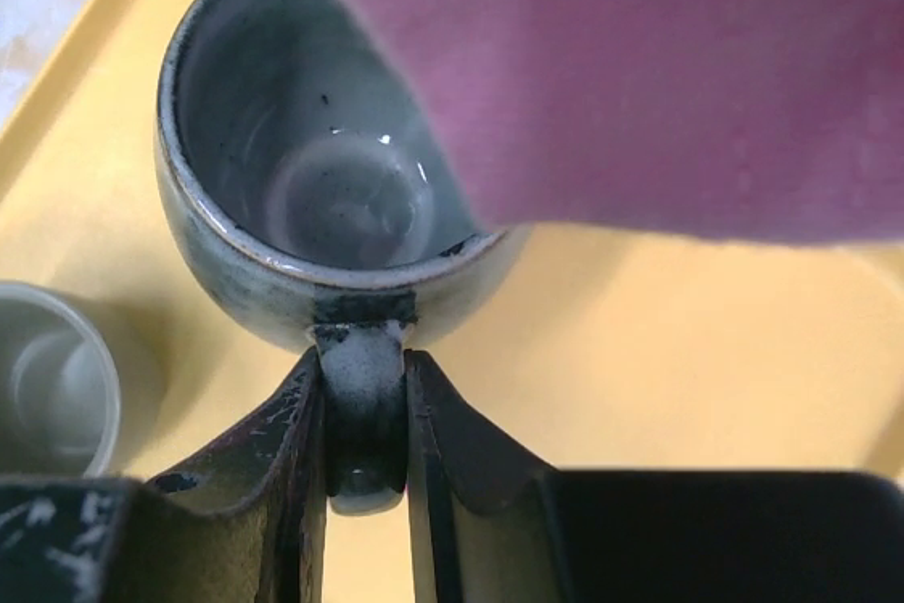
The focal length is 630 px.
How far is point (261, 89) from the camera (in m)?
0.15
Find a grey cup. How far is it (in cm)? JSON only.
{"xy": [319, 216], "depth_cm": 17.1}
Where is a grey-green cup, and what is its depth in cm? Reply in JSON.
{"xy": [8, 377], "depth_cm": 19.9}
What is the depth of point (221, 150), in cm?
14.6
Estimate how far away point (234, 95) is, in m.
0.14
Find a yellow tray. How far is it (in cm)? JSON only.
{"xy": [623, 348], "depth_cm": 21.3}
